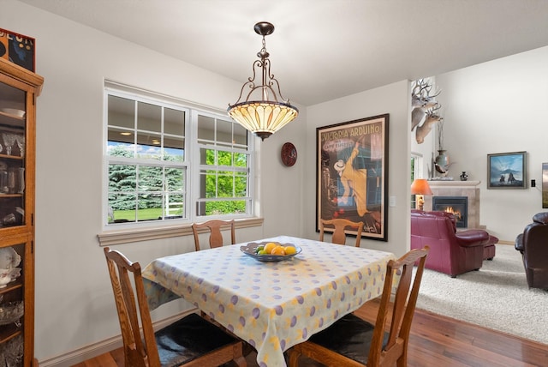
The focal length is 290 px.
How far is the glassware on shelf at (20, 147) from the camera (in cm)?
160.9
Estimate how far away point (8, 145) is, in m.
1.586
